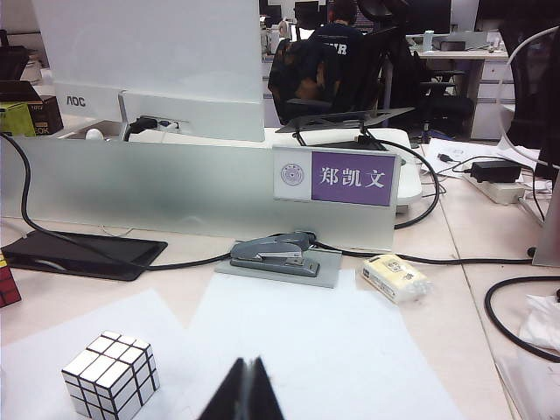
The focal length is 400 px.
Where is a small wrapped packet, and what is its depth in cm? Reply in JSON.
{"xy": [395, 278], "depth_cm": 52.9}
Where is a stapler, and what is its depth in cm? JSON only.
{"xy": [276, 255], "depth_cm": 58.3}
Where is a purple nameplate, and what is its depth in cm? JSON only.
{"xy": [335, 176], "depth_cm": 59.4}
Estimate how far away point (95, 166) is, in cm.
68.5
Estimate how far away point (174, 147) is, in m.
0.640
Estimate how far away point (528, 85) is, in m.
1.650
